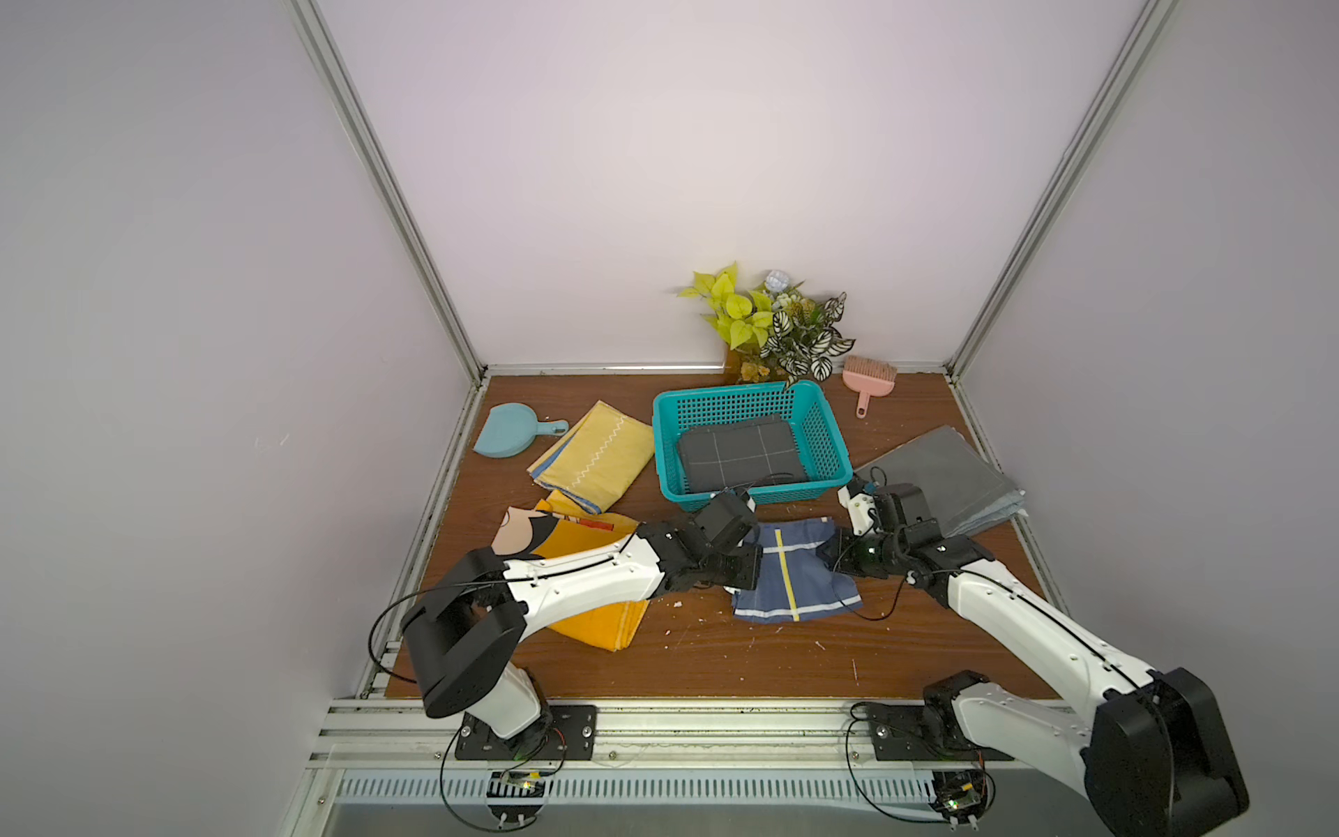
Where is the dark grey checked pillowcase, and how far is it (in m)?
(759, 450), 1.062 m
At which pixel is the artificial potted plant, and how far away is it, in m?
(761, 347), 0.926 m
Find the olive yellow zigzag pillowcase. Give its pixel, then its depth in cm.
(591, 463), 105.1 cm
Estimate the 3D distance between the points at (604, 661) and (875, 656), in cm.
44.1
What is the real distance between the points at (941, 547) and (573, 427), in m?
0.76
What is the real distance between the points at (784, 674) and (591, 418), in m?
0.63
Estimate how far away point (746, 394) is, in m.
1.06
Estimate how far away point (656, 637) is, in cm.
84.2
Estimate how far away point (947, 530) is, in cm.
93.9
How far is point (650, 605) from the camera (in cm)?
87.2
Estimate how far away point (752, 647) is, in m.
0.83
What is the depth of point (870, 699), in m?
0.77
